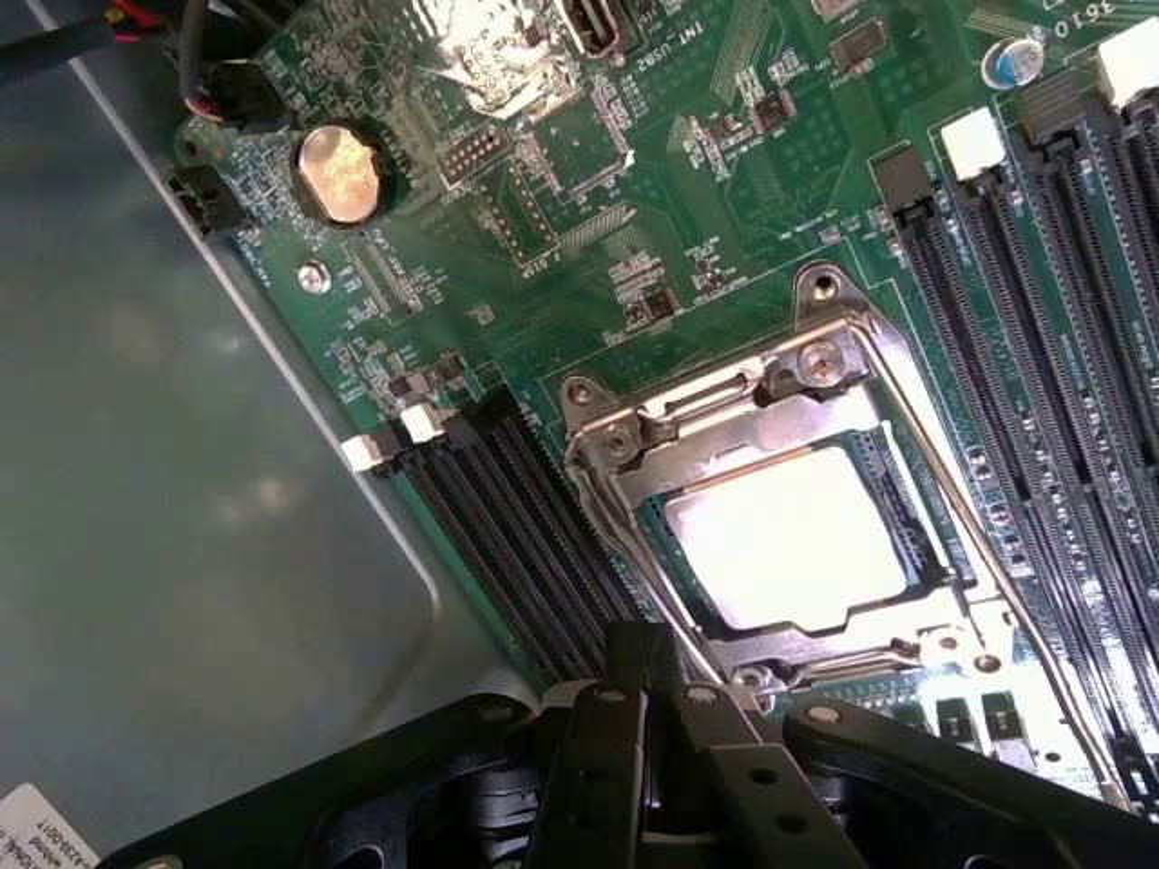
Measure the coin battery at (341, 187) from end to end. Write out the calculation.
Actual size: about 2.1 cm
Edges: (333, 123), (346, 227)
Size in the image = sqrt((346 - 333)^2 + (227 - 123)^2) = 105 px
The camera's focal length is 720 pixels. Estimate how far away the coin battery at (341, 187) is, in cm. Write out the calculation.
Depth = focal length * actual size / size in the image = 720 * 2.1 / 105 = 14.4 cm
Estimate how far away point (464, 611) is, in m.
0.200
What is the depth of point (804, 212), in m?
0.129
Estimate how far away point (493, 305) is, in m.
0.158
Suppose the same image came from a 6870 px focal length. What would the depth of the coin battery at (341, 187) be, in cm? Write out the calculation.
Depth = focal length * actual size / size in the image = 6870 * 2.1 / 105 = 137.4 cm
